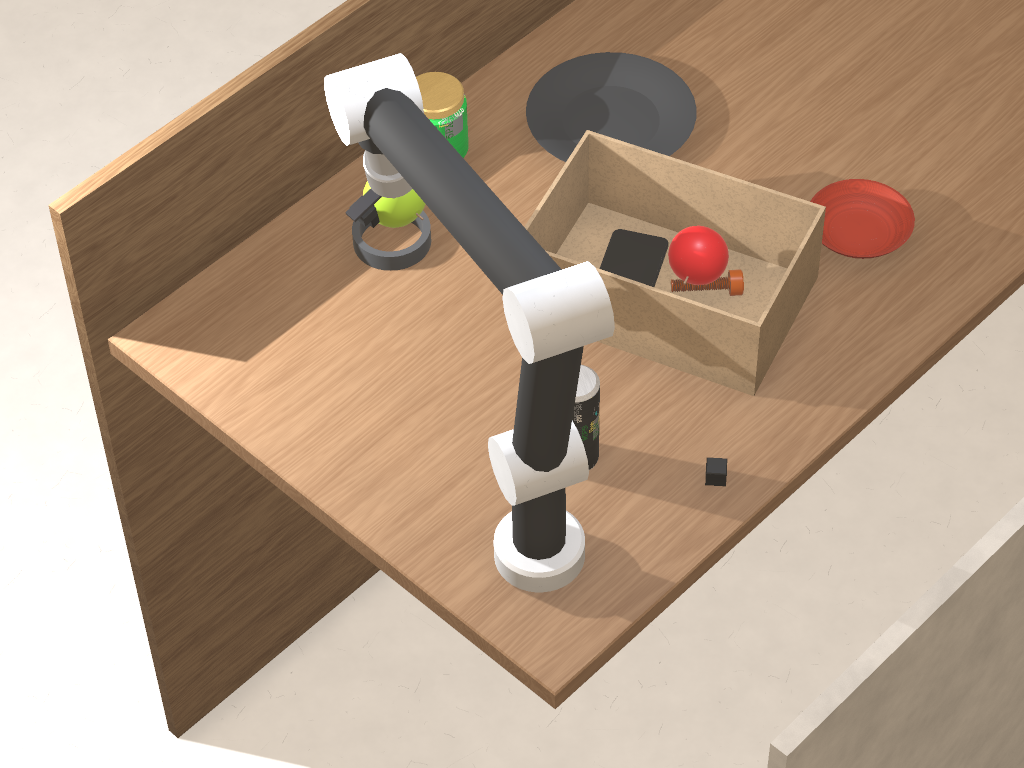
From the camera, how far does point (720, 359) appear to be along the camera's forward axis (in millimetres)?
2839

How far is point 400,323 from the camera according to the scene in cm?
293.8

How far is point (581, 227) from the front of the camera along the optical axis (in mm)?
3027

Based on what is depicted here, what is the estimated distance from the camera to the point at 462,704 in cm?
365.7

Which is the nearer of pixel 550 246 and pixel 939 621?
pixel 939 621

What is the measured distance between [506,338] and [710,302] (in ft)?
0.799

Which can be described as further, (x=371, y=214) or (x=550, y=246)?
(x=550, y=246)

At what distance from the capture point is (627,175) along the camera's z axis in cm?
298.6

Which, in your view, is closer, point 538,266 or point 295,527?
point 538,266

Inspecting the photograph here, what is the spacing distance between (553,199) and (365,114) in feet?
1.389

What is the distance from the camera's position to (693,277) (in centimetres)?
289.9

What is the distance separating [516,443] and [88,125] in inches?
82.97

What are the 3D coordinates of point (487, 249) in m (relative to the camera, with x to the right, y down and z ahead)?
(-0.023, -0.127, 2.382)

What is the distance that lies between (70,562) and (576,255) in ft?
3.927

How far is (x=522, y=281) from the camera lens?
2.339m

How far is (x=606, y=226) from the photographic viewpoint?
9.932 ft

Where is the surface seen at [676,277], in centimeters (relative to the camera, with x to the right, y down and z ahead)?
(19.4, -12.6, 297.3)
